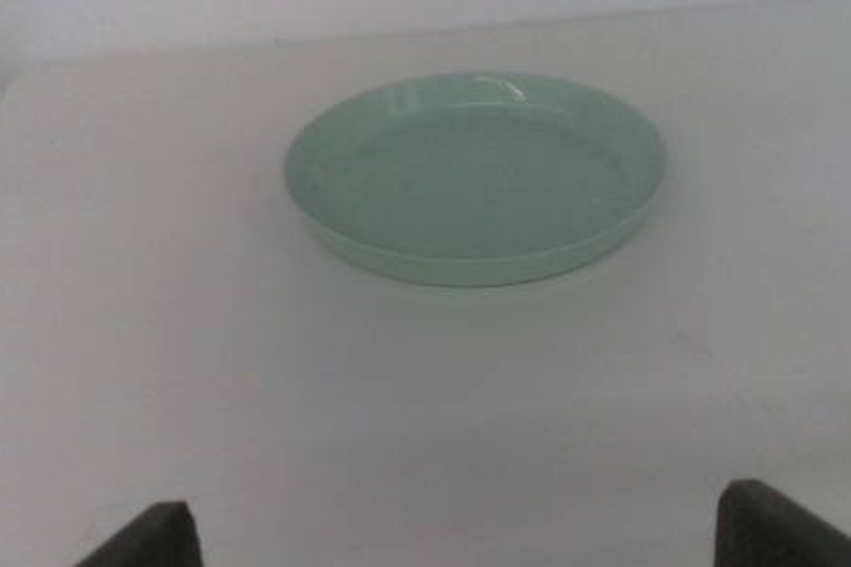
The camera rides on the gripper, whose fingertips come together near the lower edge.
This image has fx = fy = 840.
the mint green bowl at (476, 176) sideways correction - Right 1.6 centimeters
jaw tips to the mint green bowl at (476, 176) forward along the gripper's axis - 33.3 centimeters
